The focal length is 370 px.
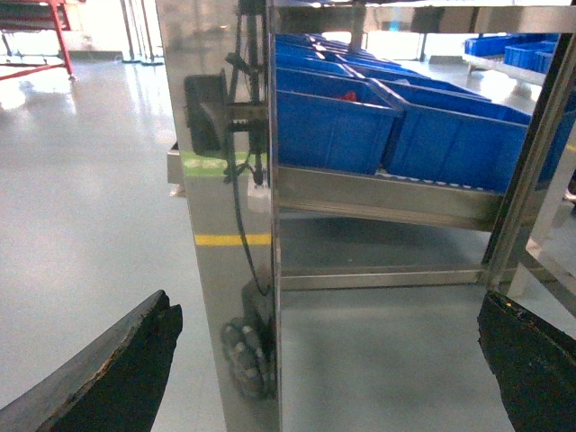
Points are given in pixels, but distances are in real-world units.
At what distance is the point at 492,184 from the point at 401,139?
285mm

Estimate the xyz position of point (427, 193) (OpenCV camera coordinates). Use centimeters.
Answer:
(31.1, -7.5, 84.6)

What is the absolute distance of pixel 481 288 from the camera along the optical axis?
96.7 cm

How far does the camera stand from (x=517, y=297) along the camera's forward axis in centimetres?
93.0

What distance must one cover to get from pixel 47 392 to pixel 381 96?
964 mm

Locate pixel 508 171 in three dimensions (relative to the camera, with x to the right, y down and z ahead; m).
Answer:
(0.530, -0.133, 0.894)

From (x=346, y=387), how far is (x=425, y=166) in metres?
0.532

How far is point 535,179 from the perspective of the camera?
75.5cm

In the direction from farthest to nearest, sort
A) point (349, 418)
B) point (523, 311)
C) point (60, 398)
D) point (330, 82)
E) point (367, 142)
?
1. point (330, 82)
2. point (367, 142)
3. point (349, 418)
4. point (523, 311)
5. point (60, 398)

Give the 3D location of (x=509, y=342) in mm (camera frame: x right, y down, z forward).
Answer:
(53, 29, 88)

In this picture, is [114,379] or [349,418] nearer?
[114,379]

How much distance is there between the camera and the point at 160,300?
0.092m

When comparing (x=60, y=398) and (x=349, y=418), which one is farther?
(x=349, y=418)

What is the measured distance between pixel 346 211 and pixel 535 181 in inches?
15.88

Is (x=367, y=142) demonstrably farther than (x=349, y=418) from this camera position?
Yes

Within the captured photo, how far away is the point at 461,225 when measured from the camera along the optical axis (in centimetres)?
90.2

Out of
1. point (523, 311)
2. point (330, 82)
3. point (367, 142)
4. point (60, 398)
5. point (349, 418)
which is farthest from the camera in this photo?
point (330, 82)

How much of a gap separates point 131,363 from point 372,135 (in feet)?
2.624

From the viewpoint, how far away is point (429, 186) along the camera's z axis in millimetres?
838

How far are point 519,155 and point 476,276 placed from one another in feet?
1.069

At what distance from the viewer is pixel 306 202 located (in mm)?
846

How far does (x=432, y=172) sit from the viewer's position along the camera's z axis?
0.885 metres

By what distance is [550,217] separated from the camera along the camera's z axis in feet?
2.471
